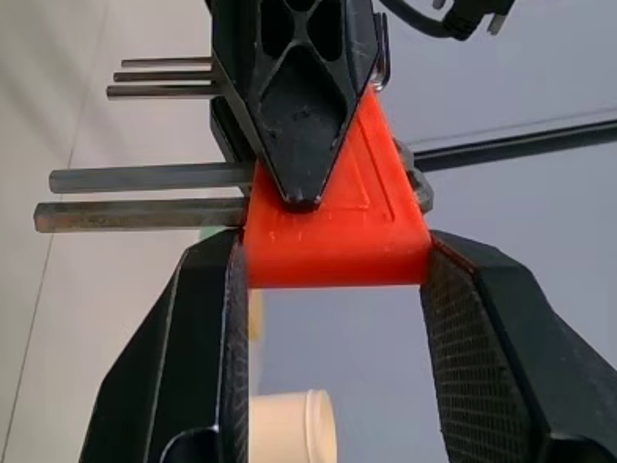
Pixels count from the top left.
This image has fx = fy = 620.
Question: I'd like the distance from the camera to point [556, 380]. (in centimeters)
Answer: About 6.6 cm from the camera.

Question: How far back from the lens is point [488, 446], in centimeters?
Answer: Close to 7.2 cm.

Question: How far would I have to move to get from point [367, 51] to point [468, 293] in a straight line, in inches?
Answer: Roughly 1.8 in in a straight line.

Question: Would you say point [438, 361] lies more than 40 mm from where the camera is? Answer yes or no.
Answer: yes

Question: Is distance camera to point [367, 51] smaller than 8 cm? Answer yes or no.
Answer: no

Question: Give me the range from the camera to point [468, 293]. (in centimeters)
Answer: It's roughly 7.8 cm from the lens.

